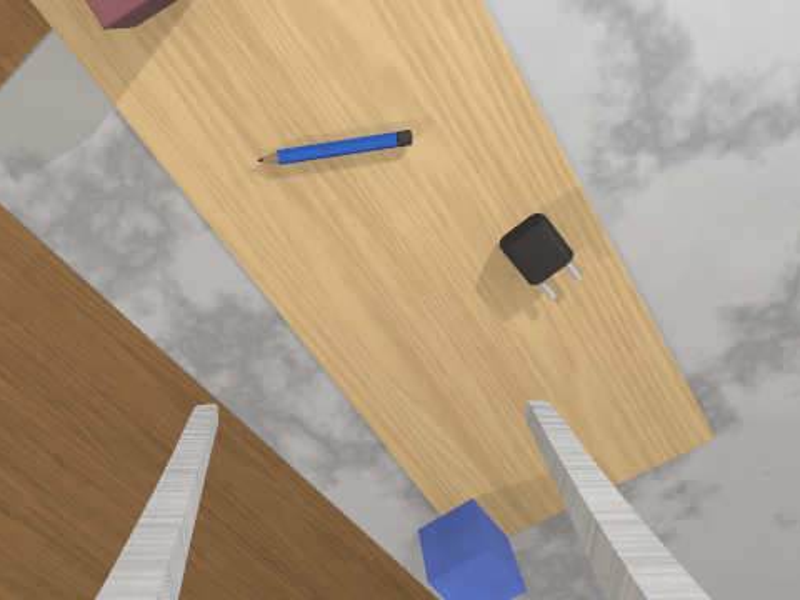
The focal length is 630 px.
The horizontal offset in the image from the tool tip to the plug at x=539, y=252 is 12.0 cm to the right.
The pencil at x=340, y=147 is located 26.7 cm from the end effector's fingertips.
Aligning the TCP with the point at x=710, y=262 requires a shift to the right.
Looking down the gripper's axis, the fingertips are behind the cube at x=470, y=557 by 22.4 cm.
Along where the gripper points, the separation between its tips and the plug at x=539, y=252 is 25.3 cm.
